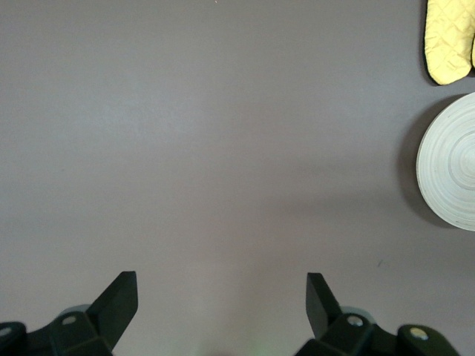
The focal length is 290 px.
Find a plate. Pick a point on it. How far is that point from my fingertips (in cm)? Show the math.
Where the fingertips would meet: pixel (221, 289), depth ≈ 16.4 cm
Plate: pixel (446, 155), depth ≈ 61.8 cm
Forward = object depth − fingertip depth = 61.8 − 16.4 = 45.4 cm
Right of the fingertips ≈ 45.8 cm
Down from the fingertips ≈ -11.8 cm
Straight-line distance = √(forward² + right² + down²) = √(45.4² + 45.8² + (-11.8)²) = 65.6 cm
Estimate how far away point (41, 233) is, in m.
0.656
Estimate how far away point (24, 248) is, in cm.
66.1
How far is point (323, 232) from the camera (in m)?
0.660
